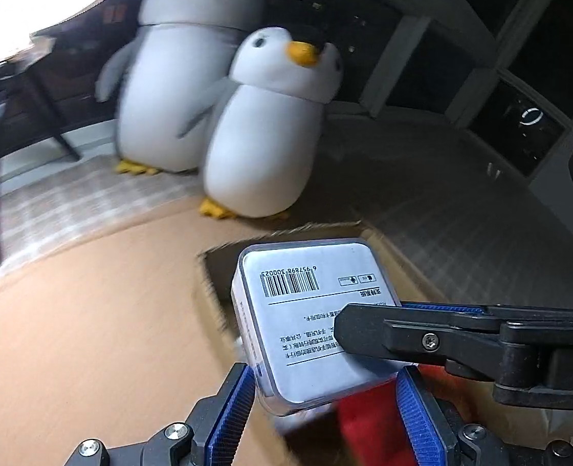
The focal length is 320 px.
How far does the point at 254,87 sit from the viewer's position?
268 mm

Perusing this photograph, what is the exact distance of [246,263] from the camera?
11.6cm

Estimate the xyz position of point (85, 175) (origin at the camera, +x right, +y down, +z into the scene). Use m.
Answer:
(-0.271, -0.085, 0.354)

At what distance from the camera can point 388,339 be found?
8.8 cm

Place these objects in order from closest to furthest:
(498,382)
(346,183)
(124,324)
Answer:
1. (498,382)
2. (124,324)
3. (346,183)

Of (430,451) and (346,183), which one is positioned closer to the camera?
(430,451)

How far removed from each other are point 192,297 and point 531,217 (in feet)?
3.41

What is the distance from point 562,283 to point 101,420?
94.8cm

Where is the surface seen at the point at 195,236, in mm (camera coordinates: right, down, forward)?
(-98, 2, 328)

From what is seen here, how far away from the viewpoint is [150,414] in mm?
183

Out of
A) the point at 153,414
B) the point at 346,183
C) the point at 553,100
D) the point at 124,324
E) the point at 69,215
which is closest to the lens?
the point at 153,414

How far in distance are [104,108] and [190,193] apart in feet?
0.69

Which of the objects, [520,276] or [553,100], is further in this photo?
[553,100]

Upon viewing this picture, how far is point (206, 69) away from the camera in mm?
310

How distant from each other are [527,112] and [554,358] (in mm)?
1545

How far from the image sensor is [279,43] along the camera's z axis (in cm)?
24.2

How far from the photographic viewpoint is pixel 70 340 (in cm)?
19.9

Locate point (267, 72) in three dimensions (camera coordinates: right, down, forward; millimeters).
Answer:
(-21, -144, 255)

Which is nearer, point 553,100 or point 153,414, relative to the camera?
point 153,414

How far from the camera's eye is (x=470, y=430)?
60 millimetres

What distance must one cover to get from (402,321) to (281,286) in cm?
4.6

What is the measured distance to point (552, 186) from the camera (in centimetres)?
102.6

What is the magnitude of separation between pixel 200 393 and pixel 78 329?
11.8 cm
